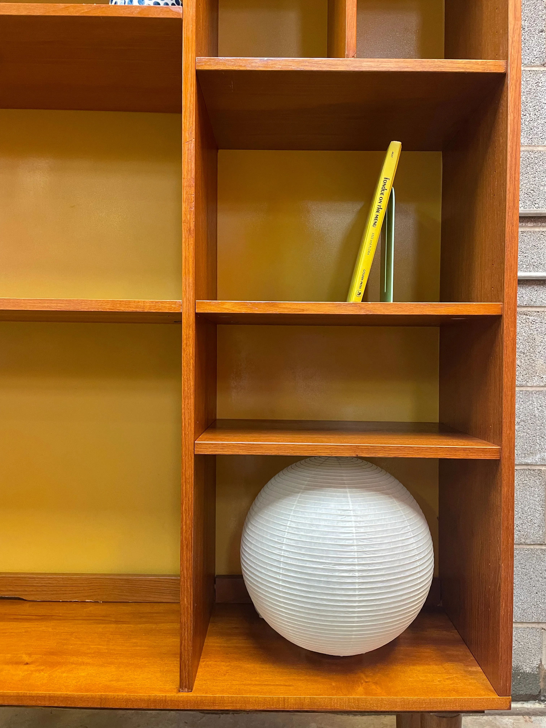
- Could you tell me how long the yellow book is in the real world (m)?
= 0.223
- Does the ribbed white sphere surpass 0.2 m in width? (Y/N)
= Y
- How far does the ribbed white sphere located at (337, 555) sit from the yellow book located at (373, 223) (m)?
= 0.437
